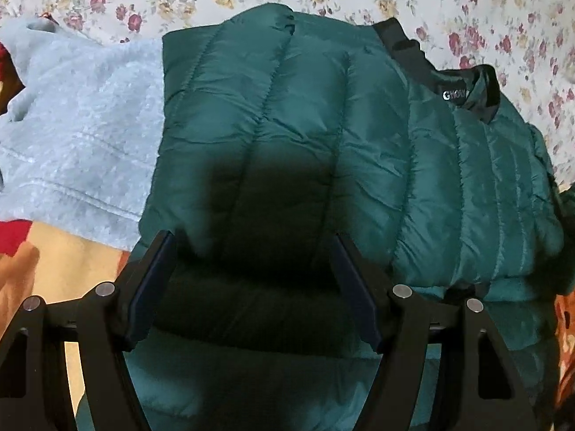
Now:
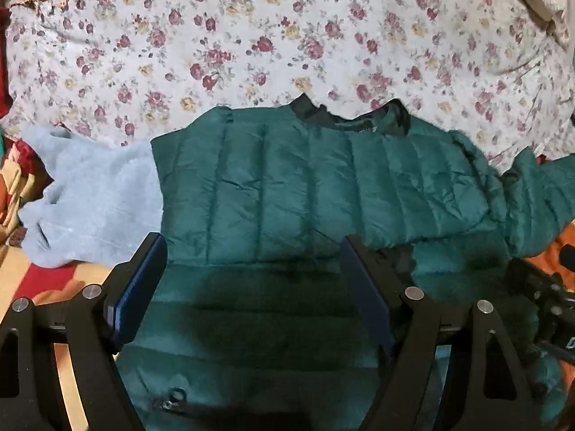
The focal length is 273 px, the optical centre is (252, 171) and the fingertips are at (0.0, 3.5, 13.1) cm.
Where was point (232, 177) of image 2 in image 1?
[290, 119]
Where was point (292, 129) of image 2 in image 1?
[389, 68]
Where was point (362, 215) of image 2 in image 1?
[461, 230]
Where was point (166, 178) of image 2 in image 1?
[175, 96]
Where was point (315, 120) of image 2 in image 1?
[406, 59]
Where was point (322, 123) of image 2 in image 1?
[417, 68]
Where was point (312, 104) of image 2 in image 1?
[404, 35]
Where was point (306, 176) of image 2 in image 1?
[405, 150]
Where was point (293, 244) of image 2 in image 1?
[371, 260]
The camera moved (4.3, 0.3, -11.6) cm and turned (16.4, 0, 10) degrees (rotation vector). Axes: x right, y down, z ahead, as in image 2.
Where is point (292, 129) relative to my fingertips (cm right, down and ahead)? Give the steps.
In image 1: (389, 68)
Lens distortion: too large to triangulate
Depth ≈ 31.0 cm
Right of the camera ≈ 4.7 cm
Down from the camera ≈ -4.9 cm
Offset = (right, down, depth) − fingertips = (4.7, -4.9, 31.0) − (0.0, 3.5, 13.1) = (4.7, -8.4, 17.9) cm
Between the fingers? no
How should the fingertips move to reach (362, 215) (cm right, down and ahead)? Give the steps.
In image 1: (461, 230)
Lens distortion: too large to triangulate
Depth ≈ 25.0 cm
Right of the camera ≈ 10.9 cm
Down from the camera ≈ 4.3 cm
Offset = (right, down, depth) − fingertips = (10.9, 4.3, 25.0) − (0.0, 3.5, 13.1) = (10.9, 0.8, 11.9) cm
Between the fingers? no
